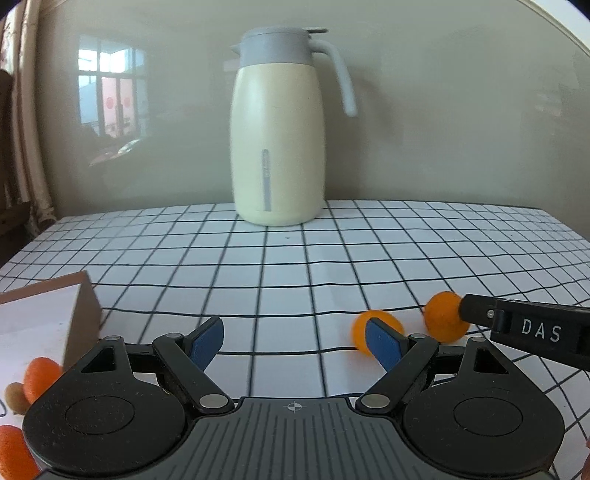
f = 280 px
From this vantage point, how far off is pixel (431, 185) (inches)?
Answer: 19.3 inches
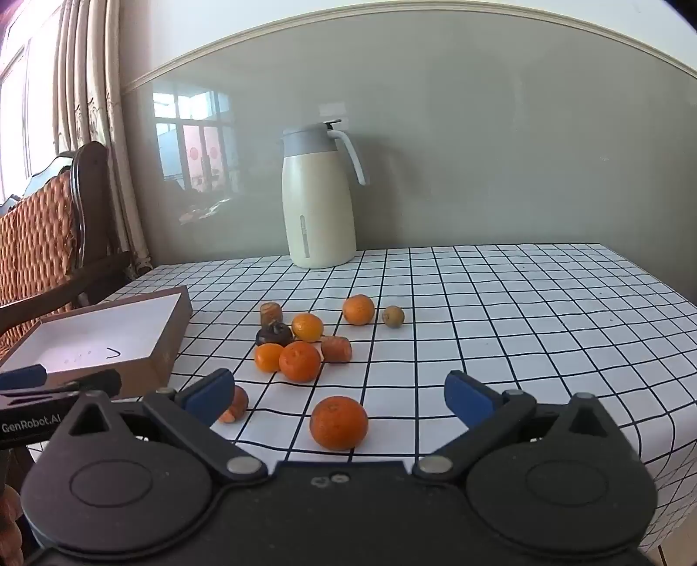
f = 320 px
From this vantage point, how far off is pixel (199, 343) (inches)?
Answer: 15.7 inches
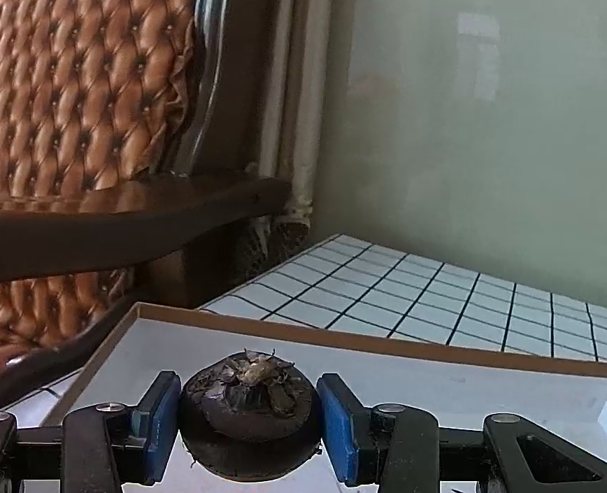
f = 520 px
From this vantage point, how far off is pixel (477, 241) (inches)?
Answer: 26.0 inches
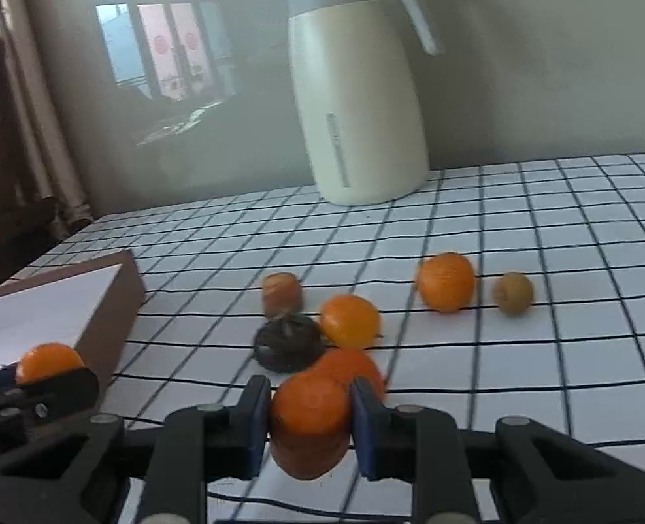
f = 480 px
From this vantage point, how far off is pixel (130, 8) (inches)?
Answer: 25.7 inches
